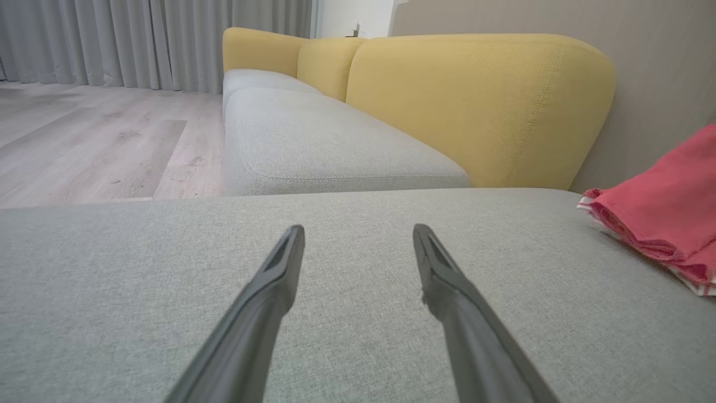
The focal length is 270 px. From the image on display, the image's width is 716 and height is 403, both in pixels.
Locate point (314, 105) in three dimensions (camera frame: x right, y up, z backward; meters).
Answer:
(-0.158, 0.391, -0.990)

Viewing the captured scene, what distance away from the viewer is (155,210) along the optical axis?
0.268 metres

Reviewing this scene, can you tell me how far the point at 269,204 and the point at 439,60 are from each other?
793 millimetres

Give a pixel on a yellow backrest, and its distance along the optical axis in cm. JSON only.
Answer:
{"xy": [475, 101], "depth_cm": 71.9}

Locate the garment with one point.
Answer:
[665, 212]

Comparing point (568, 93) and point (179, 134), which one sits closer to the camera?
point (568, 93)

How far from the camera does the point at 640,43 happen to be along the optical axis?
0.617 meters

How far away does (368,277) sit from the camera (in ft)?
0.688

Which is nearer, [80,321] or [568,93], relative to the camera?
[80,321]

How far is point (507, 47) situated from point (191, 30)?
10.545ft

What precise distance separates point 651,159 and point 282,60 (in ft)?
8.205

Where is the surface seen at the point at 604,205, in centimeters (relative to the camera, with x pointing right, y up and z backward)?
(30.6, 0.9, -32.6)

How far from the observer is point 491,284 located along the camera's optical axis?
0.726 ft

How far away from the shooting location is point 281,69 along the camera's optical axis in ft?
7.786

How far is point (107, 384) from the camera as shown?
121 mm

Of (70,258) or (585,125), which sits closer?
(70,258)

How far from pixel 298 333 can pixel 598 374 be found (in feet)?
0.624

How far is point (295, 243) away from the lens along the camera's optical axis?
9.4 centimetres

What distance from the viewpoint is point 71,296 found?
15.9 cm
